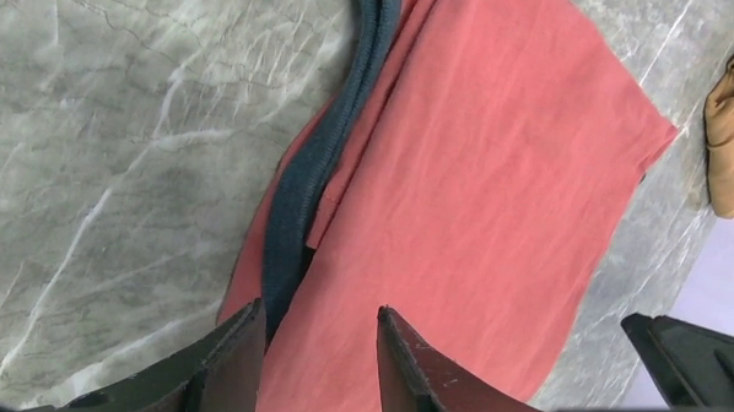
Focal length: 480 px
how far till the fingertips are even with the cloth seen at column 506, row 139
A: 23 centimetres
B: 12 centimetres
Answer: B
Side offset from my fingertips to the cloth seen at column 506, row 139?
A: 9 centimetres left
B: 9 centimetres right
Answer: B
